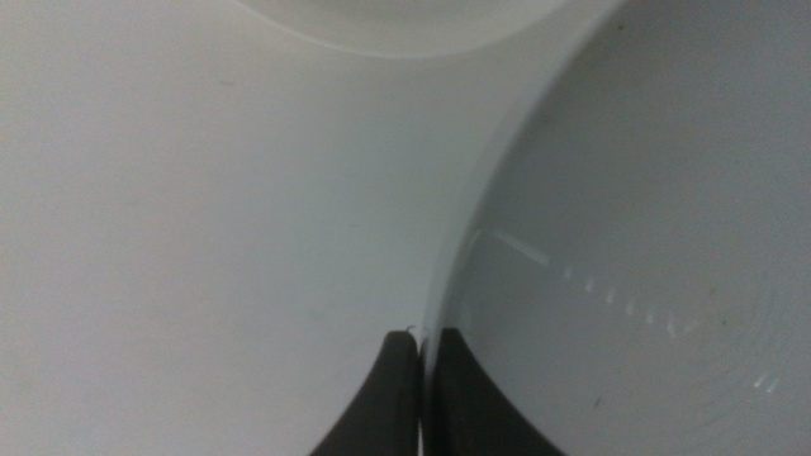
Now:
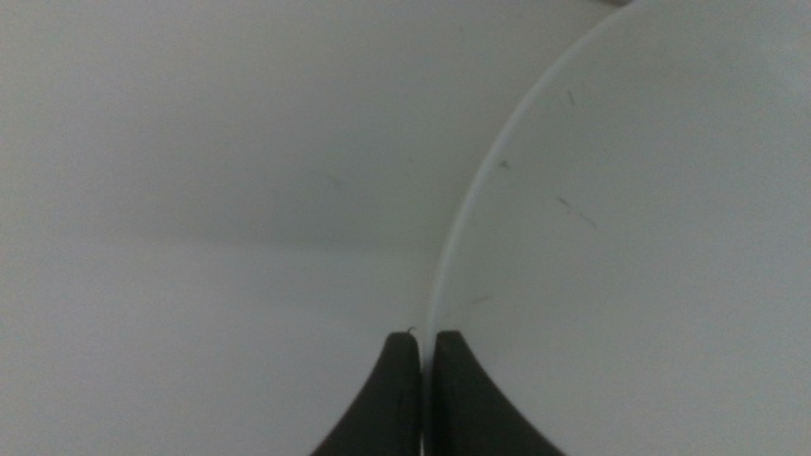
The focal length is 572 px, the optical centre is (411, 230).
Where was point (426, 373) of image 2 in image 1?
on the gripper
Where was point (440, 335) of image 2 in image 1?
on the gripper
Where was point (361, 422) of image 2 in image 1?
on the gripper
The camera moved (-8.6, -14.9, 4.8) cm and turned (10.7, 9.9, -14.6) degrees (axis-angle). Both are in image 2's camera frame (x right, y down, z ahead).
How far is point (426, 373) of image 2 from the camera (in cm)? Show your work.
Same point in image 1: it moves with the camera, so can't triangulate
Estimated depth ≈ 11.1 cm
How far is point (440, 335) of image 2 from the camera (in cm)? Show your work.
Same point in image 1: it moves with the camera, so can't triangulate
Estimated depth ≈ 11.4 cm
